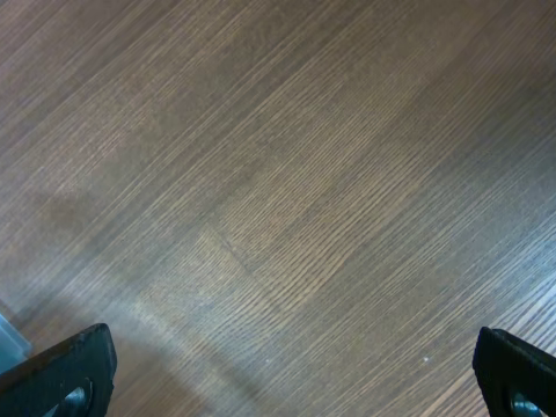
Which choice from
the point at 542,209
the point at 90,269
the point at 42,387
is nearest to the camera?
the point at 42,387

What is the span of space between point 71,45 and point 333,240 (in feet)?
0.968

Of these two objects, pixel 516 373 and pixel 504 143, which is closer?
pixel 516 373

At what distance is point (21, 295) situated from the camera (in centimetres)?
33.7

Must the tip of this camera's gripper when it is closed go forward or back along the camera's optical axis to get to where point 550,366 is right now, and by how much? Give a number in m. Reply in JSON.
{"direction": "back", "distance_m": 0.027}

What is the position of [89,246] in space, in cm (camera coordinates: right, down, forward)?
(-16.0, 3.2, 33.0)

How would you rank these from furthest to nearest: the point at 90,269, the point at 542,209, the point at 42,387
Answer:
the point at 90,269
the point at 542,209
the point at 42,387

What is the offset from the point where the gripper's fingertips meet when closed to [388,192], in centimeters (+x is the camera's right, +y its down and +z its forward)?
(8.2, -4.7, 19.8)

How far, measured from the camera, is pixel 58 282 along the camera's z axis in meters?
0.332

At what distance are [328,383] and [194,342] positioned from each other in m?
0.111

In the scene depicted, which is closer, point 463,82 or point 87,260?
point 463,82

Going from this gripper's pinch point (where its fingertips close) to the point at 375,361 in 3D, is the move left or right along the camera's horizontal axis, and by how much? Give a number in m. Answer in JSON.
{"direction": "right", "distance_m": 0.069}

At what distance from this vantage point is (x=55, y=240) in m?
0.336

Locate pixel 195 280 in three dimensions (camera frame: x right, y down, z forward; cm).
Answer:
(-6.7, 5.9, 31.2)

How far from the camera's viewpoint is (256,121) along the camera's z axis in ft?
1.038

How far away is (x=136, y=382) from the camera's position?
312mm

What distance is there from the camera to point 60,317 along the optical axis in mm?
328

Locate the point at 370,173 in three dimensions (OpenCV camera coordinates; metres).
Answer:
(0.074, -0.028, 0.297)

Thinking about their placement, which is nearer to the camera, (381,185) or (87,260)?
(381,185)

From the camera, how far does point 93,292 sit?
0.326m

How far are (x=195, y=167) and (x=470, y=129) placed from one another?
0.743 ft

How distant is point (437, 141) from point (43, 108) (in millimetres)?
345

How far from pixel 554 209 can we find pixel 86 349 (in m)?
0.315

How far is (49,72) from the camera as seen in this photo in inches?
13.93

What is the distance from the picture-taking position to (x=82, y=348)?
0.084 metres

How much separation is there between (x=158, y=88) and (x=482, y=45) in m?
0.274

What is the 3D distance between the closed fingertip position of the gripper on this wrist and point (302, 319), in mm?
207
